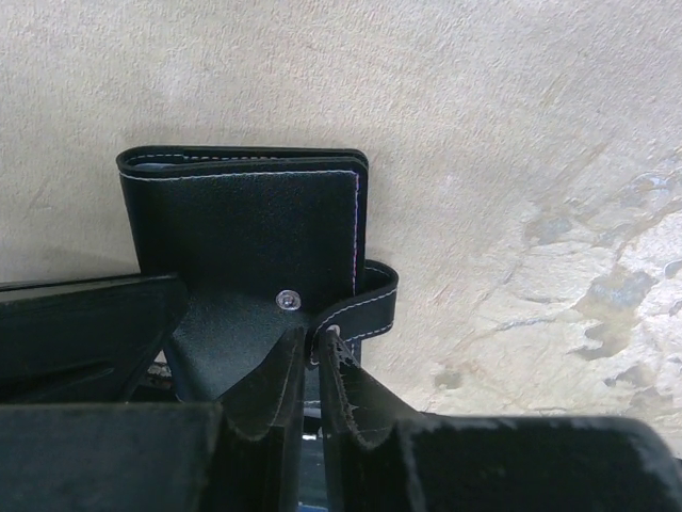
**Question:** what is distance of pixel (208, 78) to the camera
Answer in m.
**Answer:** 0.133

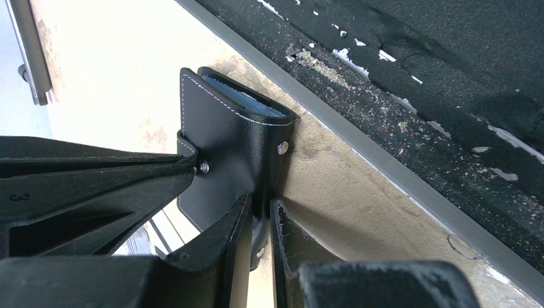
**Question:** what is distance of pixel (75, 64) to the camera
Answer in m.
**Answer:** 0.346

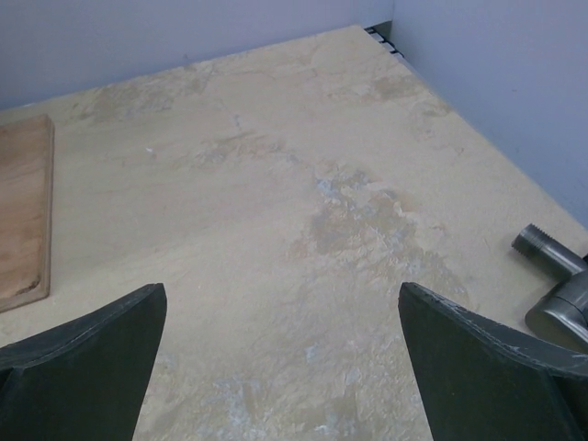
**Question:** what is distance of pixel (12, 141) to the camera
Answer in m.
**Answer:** 0.379

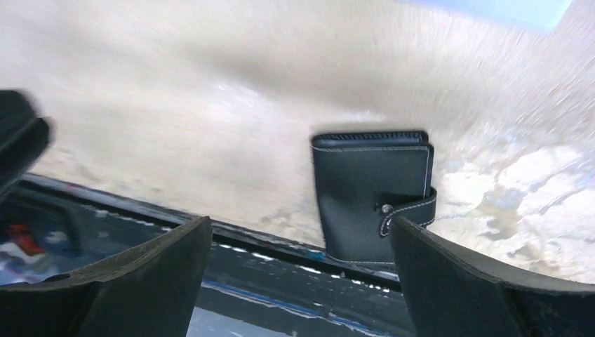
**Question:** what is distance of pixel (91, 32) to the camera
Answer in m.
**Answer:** 0.203

